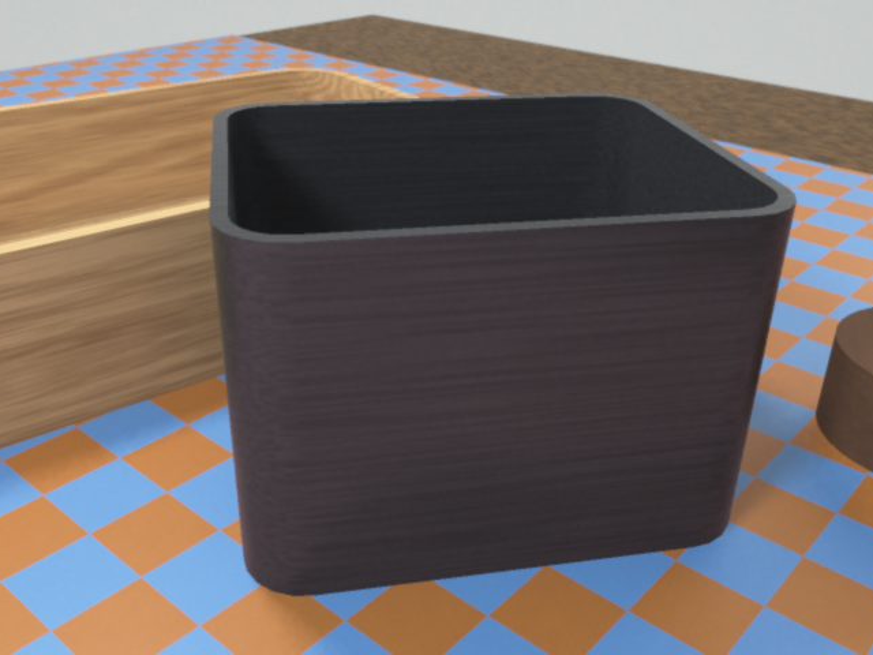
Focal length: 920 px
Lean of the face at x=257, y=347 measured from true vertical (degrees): 0
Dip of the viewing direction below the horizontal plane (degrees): 28
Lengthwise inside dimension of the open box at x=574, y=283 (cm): 12
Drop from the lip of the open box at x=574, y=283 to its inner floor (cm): 9
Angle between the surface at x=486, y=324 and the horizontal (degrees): 90
